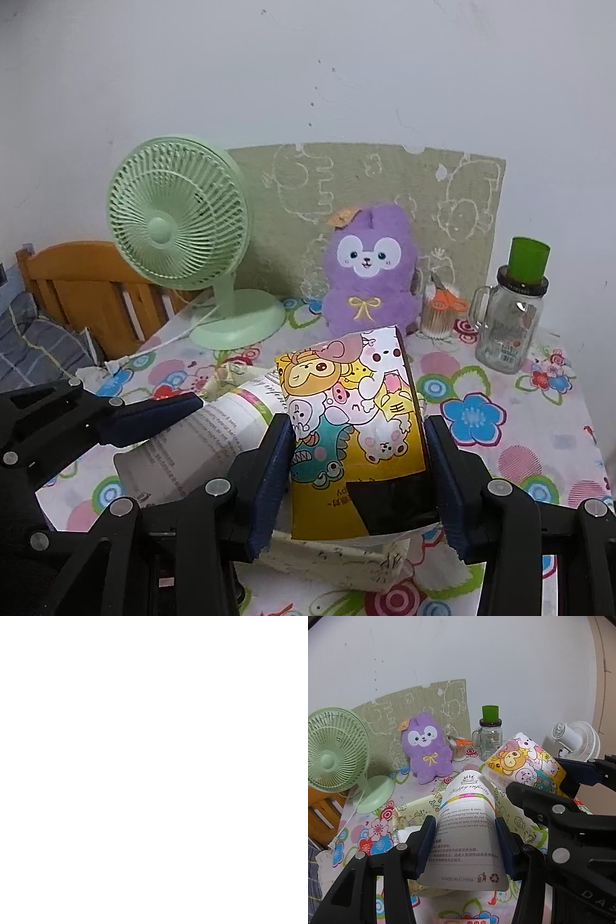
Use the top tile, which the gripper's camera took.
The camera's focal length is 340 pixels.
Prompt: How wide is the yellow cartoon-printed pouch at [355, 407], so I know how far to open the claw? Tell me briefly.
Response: Roughly 0.041 m.

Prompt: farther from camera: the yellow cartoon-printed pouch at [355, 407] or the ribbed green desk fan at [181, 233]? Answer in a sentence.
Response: The ribbed green desk fan, it's more distant.

